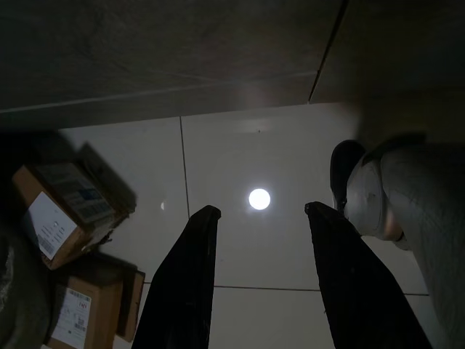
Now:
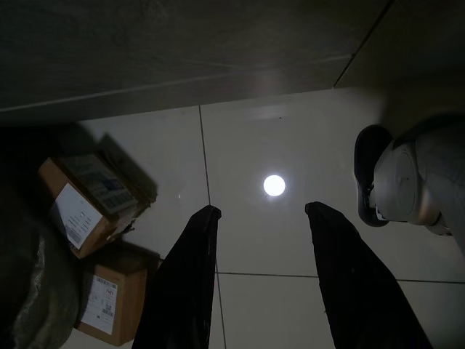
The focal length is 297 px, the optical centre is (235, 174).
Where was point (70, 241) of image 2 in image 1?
[42, 252]
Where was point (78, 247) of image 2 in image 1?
[50, 258]
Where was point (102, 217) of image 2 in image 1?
[76, 226]
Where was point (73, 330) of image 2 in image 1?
[42, 346]
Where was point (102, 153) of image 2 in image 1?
[80, 162]
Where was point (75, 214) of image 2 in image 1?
[48, 223]
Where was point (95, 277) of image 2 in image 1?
[68, 289]
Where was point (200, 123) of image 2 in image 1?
[180, 134]
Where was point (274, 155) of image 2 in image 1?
[253, 167]
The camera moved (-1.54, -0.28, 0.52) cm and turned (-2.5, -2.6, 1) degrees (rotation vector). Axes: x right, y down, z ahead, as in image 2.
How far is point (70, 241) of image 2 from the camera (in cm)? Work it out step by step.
Match in image 1: (42, 252)
Lens distortion: small
With the camera's turn undone = (42, 252) rotated by (2.5, 2.6, -1) degrees = (64, 239)
Parallax in x = 64 − 70 = -6 px, too small to triangulate
Estimated depth ≈ 59.8 cm
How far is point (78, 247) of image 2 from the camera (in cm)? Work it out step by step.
Match in image 1: (50, 258)
Lens distortion: small
With the camera's turn undone = (50, 258) rotated by (2.5, 2.6, -1) degrees = (71, 245)
Parallax in x = 71 − 78 = -7 px, too small to triangulate
Estimated depth ≈ 59.5 cm
